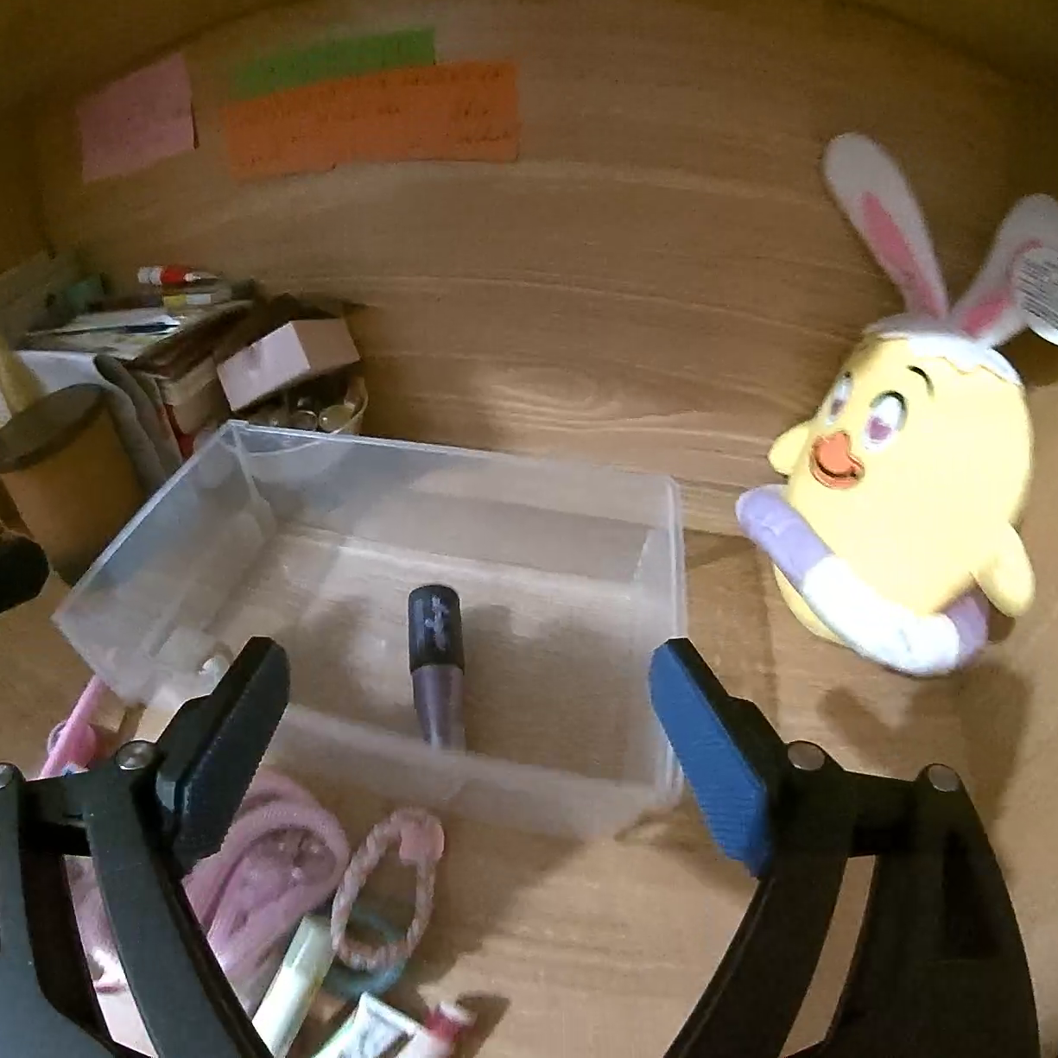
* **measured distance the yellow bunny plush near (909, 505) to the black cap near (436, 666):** 22.6 cm.
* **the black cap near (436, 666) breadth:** 2.5 cm.
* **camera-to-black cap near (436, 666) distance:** 23.0 cm.
